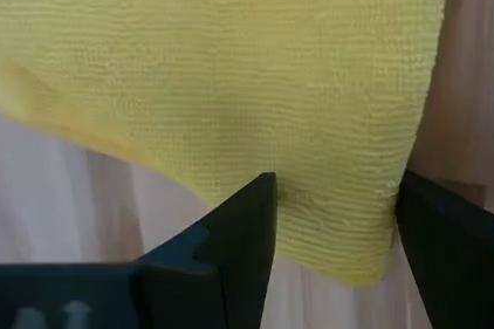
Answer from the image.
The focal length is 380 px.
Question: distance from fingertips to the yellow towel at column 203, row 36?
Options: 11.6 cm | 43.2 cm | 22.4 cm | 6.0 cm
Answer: 6.0 cm

